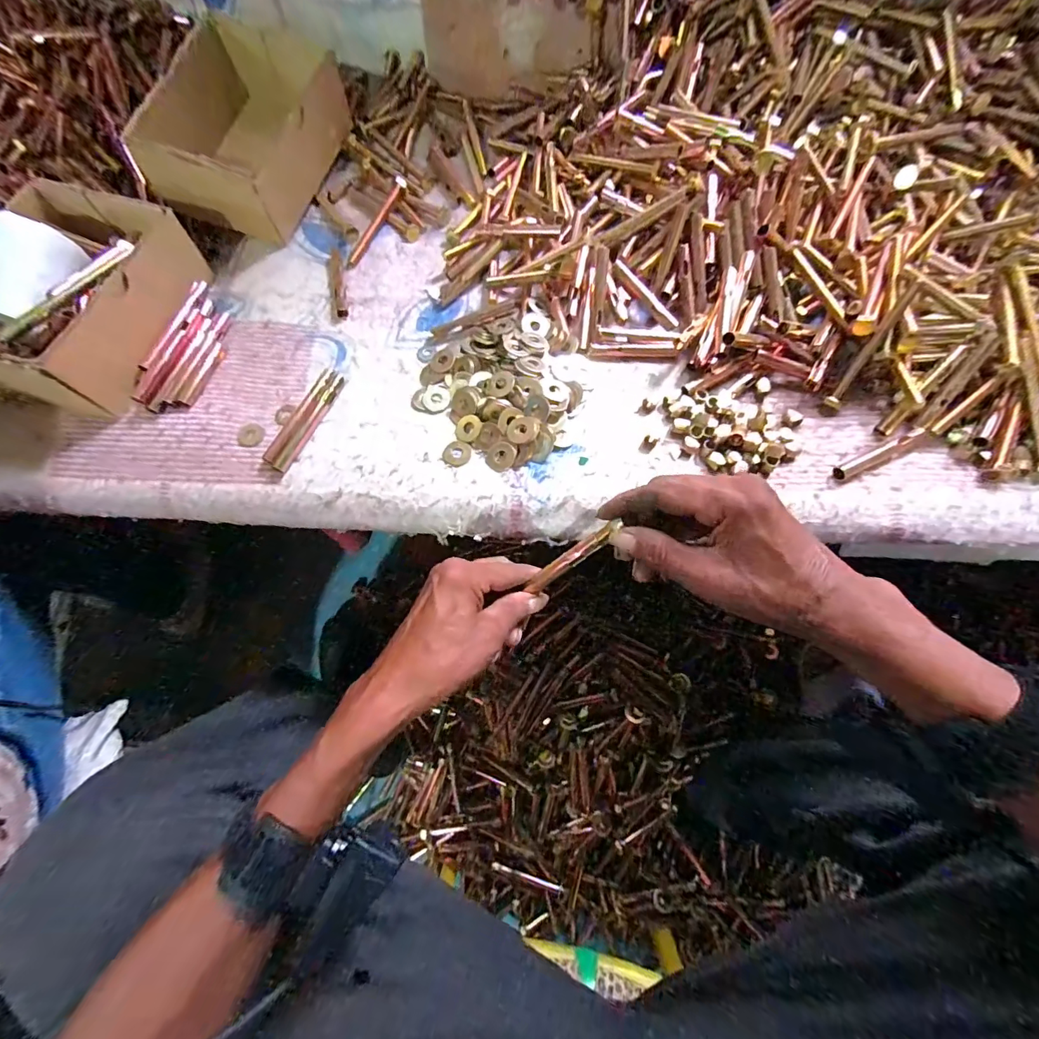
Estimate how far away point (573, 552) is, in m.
0.312
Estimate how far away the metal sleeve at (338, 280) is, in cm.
45.1
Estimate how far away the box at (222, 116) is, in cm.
46.2
